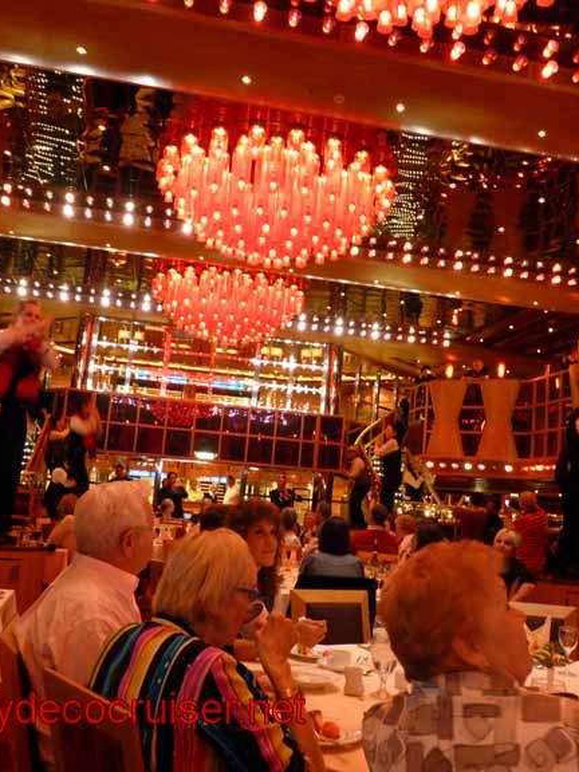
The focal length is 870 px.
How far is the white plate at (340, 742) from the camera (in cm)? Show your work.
Edge pixels: (319, 745), (361, 738)
Physical size ≈ 10.4 cm
Apparent size = √((361 − 319)² + (745 − 738)²) = 43 px
Depth = focal length × physical size / apparent size = 870 × 10.4 / 43 = 210.4 cm
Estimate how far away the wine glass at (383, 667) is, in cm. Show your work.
Edge pixels: (380, 627), (390, 695)
Physical size ≈ 20.7 cm
Apparent size = √((390 − 380)² + (695 − 627)²) = 69 px
Depth = focal length × physical size / apparent size = 870 × 20.7 / 69 = 261.0 cm
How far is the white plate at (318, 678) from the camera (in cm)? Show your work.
Edge pixels: (294, 677), (336, 677)
Physical size ≈ 13.5 cm
Apparent size = 336 − 294 = 42 px
Depth = focal length × physical size / apparent size = 870 × 13.5 / 42 = 279.6 cm
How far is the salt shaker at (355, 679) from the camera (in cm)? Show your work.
Edge pixels: (354, 665), (354, 697)
Physical size ≈ 9.7 cm
Apparent size = 697 − 665 = 32 px
Depth = focal length × physical size / apparent size = 870 × 9.7 / 32 = 263.7 cm
